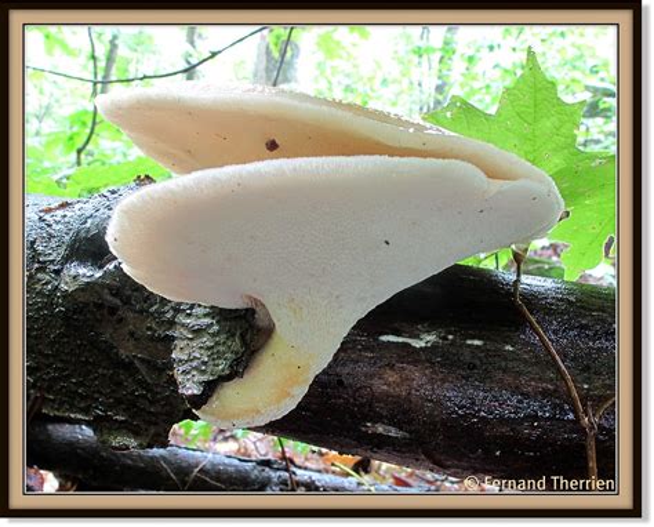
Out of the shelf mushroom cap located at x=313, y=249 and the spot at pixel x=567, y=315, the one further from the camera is the spot at pixel x=567, y=315.
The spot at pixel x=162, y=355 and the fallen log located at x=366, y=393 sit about 9.4 centimeters from each other.
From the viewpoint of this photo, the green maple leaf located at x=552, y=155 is 43.8 centimeters away.
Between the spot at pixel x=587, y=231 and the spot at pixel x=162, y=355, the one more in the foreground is the spot at pixel x=162, y=355.
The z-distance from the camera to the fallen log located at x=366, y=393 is 41.8 centimeters.
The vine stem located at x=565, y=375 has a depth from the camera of 40.4 centimeters.
